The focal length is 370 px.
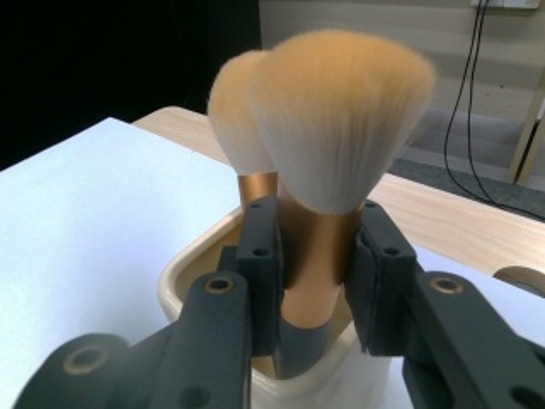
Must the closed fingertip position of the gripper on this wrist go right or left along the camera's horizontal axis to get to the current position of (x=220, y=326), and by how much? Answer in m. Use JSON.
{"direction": "left", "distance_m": 0.018}

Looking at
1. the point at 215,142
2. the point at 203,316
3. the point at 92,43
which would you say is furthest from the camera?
the point at 92,43

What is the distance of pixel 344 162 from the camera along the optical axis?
71mm

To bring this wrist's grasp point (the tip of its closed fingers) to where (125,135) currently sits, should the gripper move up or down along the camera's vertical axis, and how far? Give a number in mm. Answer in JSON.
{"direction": "up", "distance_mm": 98}

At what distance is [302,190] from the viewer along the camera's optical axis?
0.078m

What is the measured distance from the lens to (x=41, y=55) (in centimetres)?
98.4

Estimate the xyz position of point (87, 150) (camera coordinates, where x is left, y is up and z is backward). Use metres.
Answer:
(0.235, 0.068, -0.472)

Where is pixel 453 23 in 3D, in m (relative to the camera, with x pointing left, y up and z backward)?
(-0.559, 0.560, -1.125)

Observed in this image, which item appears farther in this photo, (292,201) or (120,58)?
(120,58)

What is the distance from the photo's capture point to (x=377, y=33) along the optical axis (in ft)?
4.244

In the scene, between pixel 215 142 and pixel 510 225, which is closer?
pixel 510 225

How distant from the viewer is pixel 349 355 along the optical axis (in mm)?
112

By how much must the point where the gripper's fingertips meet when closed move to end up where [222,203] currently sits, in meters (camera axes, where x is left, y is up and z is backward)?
(0.058, 0.007, -0.245)

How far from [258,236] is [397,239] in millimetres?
31

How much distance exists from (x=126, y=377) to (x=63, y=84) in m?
1.193

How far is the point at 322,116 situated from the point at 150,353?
50 mm

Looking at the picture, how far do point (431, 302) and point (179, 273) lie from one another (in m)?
0.112

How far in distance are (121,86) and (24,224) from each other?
0.904m

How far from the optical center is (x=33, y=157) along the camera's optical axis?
47.8cm

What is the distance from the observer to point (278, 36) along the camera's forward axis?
1.522 meters

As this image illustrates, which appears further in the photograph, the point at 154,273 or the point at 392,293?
the point at 154,273

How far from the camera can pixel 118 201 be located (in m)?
0.380

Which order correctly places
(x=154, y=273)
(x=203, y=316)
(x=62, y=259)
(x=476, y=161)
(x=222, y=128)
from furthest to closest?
(x=476, y=161)
(x=62, y=259)
(x=154, y=273)
(x=222, y=128)
(x=203, y=316)

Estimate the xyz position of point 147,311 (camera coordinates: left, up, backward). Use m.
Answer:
(0.091, -0.078, -0.271)

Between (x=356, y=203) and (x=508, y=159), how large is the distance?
147.8 centimetres

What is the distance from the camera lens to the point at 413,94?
0.068m

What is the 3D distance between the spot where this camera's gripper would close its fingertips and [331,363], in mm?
44
